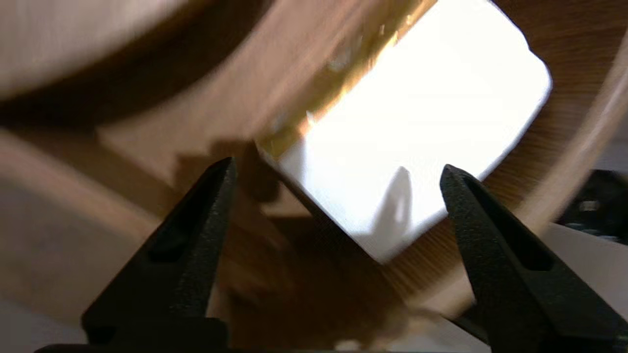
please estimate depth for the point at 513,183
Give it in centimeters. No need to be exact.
17 cm
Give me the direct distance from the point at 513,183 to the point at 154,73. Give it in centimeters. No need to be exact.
22 cm
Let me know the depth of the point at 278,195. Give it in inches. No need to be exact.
9 in
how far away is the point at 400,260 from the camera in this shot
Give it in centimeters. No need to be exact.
19 cm
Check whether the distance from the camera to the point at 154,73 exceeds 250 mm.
no
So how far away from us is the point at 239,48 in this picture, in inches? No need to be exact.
8 in
